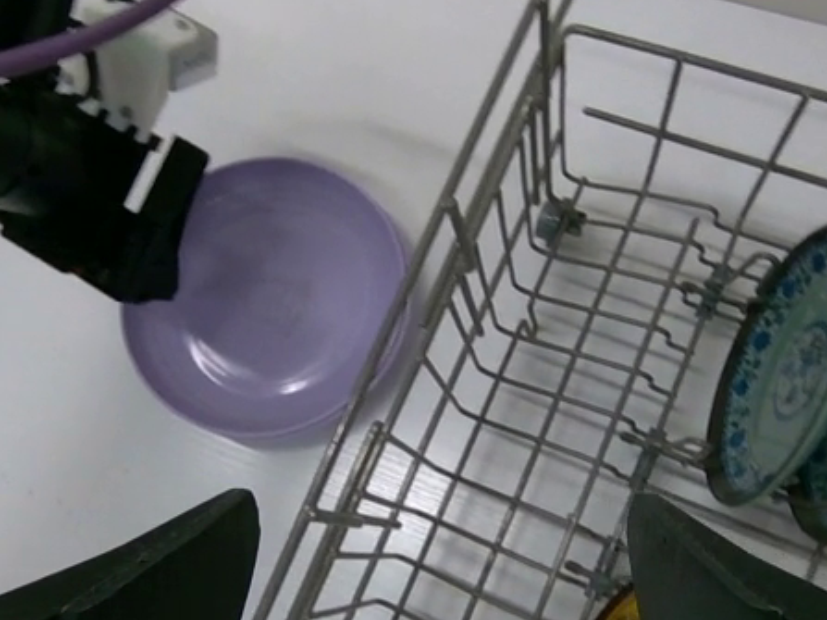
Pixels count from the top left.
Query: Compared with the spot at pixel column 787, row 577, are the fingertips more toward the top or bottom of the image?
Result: The fingertips are closer to the top edge than the spot at pixel column 787, row 577.
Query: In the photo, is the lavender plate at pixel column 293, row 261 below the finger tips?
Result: No.
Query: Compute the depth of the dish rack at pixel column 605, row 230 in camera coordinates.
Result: The dish rack sits about 499 millimeters away.
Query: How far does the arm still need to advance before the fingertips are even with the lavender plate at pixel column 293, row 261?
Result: Approx. 335 millimeters.
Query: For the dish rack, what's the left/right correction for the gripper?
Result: It's 98 millimeters right.
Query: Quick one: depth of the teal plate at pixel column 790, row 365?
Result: It's about 388 millimeters away.
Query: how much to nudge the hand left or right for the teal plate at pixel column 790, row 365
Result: 178 millimeters right, roughly.
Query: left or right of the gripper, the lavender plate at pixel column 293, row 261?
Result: I'd say left.
